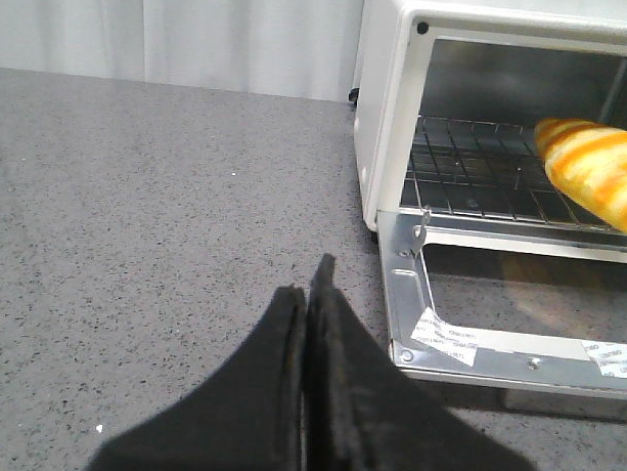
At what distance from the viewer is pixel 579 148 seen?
0.376 meters

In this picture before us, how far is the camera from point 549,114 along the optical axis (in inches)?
23.67

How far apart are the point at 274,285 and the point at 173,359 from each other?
3.83 inches

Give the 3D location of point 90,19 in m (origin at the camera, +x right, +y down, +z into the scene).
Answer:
(-0.318, -0.307, 0.706)

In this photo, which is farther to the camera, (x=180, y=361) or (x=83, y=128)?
(x=83, y=128)

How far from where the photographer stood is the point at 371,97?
0.446 meters

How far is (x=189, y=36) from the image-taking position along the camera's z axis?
715mm

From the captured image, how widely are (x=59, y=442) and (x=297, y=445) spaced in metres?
0.250

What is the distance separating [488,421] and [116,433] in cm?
21.2

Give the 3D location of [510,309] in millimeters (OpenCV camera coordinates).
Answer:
(151, 56, 389)

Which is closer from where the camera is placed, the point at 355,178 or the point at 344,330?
the point at 344,330

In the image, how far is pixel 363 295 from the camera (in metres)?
0.391

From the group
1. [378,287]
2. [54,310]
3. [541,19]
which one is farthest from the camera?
[378,287]

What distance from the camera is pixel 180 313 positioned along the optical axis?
0.356 m

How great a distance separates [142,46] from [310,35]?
24.6 centimetres

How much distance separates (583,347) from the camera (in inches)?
12.42

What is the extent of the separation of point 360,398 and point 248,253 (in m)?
0.354

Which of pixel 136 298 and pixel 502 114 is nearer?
pixel 136 298

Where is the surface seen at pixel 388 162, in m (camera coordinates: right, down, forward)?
(0.058, -0.057, 0.390)

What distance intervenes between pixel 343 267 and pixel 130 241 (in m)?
0.179

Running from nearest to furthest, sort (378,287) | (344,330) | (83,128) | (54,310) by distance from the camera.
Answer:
(344,330)
(54,310)
(378,287)
(83,128)

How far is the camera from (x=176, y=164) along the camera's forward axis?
54.1cm

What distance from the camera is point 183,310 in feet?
1.178
